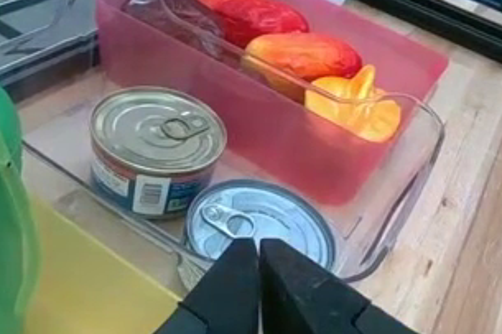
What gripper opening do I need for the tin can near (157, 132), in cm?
roughly 8.1 centimeters
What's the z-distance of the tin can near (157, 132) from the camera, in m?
roughly 0.338 meters
